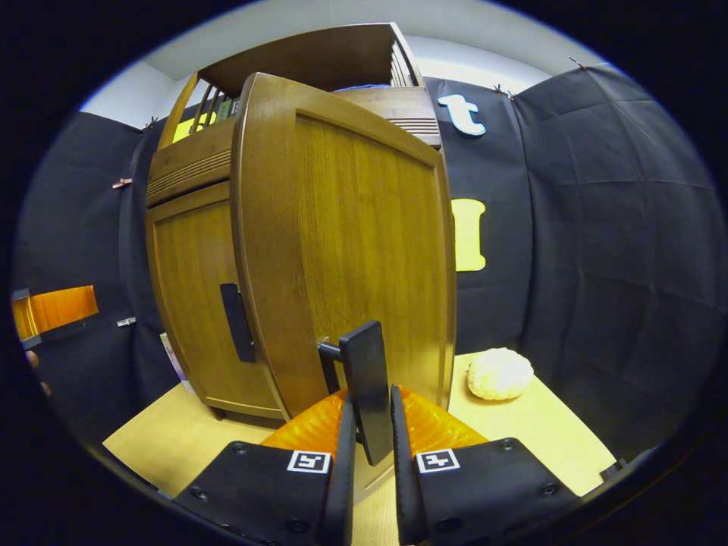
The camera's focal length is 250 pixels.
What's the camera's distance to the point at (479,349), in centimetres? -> Depth: 101.8 cm.
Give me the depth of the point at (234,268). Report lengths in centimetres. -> Somewhere near 34.5 cm.
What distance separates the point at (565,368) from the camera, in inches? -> Its depth is about 27.7 in.
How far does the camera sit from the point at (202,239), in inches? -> It's roughly 13.3 in from the lens.
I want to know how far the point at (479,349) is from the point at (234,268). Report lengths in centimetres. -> About 109.8 cm, straight-line.
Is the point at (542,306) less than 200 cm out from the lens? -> yes
